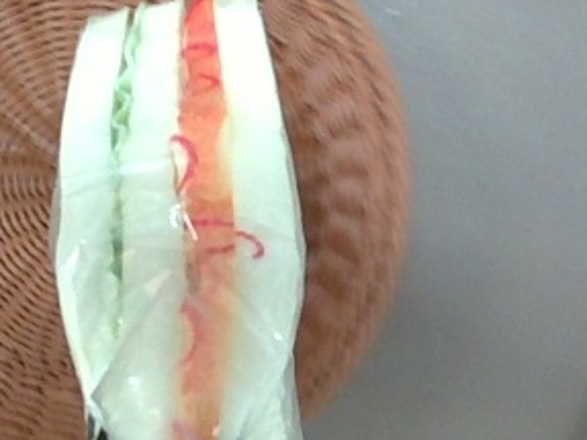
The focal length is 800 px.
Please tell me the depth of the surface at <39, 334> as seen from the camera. 16.0 inches
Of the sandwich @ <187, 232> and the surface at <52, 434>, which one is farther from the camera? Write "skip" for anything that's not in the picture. the surface at <52, 434>
